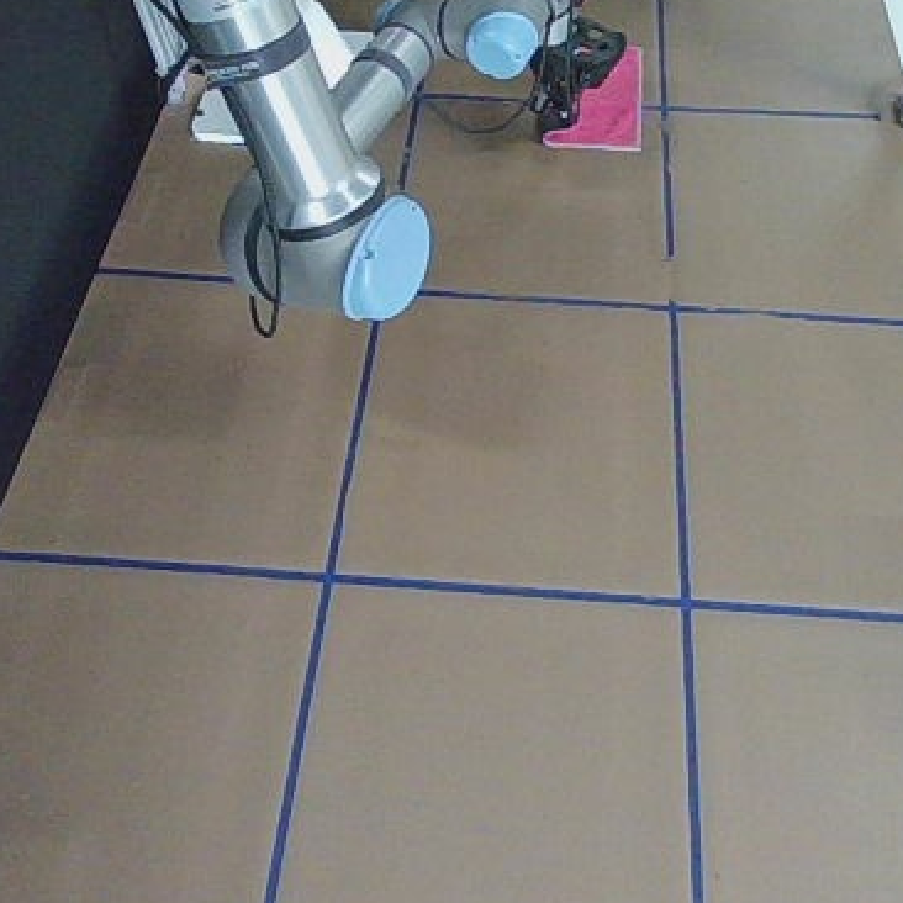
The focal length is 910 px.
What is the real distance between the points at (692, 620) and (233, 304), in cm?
71.5
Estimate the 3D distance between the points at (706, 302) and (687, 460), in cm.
24.5
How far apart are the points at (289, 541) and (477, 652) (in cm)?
25.2
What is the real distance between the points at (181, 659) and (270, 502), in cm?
19.4
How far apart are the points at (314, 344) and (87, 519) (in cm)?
34.1
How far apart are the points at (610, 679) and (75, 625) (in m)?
0.584
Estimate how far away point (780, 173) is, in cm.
139.2
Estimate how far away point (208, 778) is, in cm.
90.9
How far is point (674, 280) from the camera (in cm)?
127.1
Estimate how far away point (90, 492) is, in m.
1.086
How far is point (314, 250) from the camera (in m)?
0.814
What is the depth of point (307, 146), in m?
0.763
